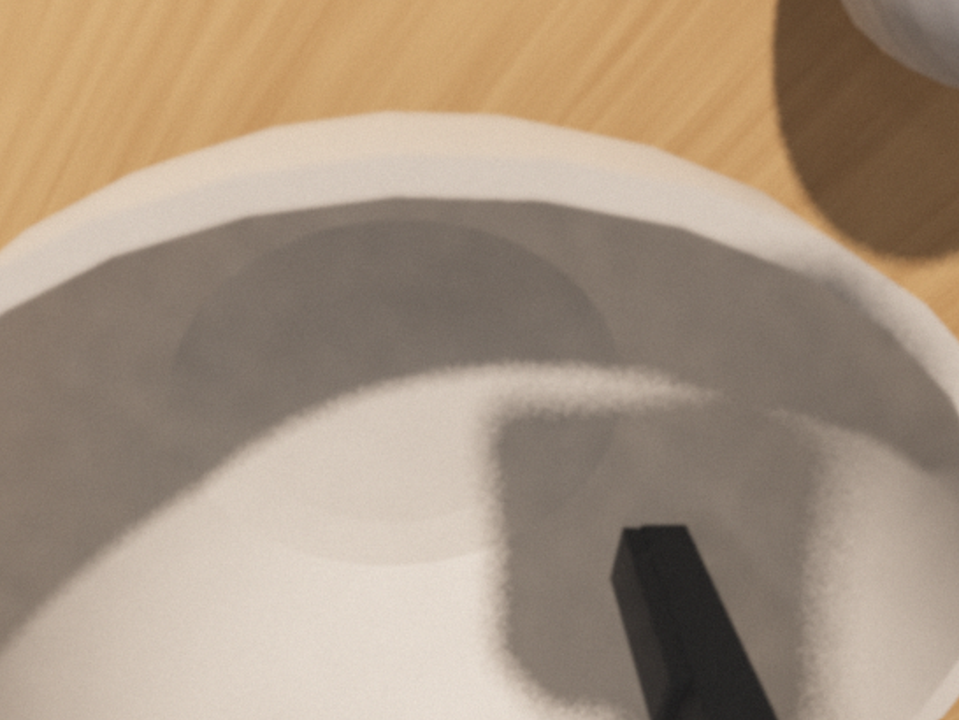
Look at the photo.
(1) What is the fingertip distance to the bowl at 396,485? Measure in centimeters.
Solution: 3.0cm
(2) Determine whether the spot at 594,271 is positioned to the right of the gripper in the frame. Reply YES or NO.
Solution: YES
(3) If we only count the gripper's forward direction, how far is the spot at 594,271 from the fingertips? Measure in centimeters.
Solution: 1.8cm
